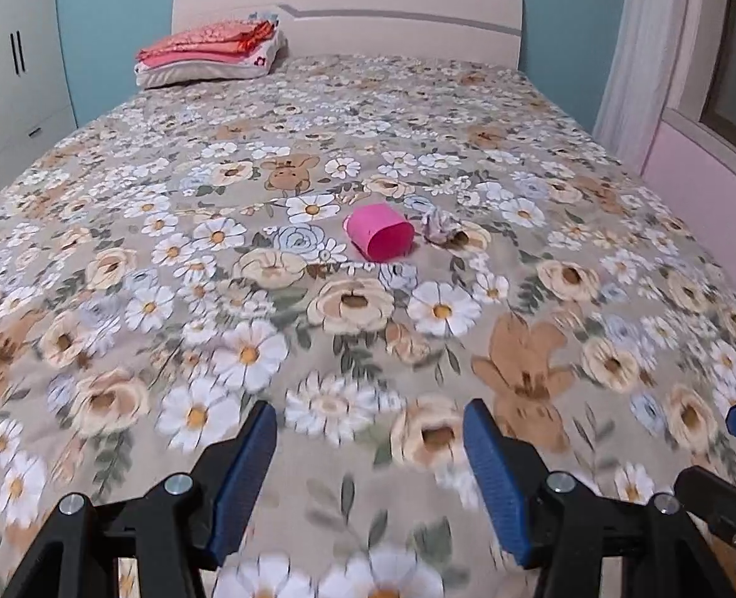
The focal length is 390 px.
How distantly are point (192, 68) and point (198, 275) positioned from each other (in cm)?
136.0

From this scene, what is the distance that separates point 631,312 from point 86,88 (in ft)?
9.087

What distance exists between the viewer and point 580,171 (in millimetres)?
724

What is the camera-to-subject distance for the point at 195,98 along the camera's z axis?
111.8 cm

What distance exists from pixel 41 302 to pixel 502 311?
583 mm

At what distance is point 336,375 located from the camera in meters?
0.329

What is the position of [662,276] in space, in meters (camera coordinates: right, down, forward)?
(0.446, -0.039, 0.457)

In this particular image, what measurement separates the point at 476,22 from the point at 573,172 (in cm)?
130.1

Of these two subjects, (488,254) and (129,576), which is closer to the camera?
(129,576)

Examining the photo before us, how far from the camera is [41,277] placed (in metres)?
0.415

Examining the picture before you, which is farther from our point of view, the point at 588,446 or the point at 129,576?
the point at 588,446

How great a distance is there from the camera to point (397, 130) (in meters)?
0.814

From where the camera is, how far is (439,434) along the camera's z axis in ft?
0.942

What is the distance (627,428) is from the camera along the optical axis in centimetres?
28.2

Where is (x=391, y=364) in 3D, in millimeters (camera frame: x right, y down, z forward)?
(21, 59, 342)

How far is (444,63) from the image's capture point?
58.94 inches

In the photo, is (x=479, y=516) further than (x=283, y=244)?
No

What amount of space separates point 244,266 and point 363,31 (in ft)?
5.391

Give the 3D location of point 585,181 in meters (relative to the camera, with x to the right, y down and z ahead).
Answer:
(0.453, -0.249, 0.683)

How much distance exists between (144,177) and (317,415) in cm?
62.3

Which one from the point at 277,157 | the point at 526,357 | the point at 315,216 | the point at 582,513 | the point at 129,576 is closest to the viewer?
the point at 582,513

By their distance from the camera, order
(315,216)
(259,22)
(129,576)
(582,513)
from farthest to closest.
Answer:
(259,22)
(315,216)
(129,576)
(582,513)

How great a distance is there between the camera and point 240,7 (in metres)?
1.416
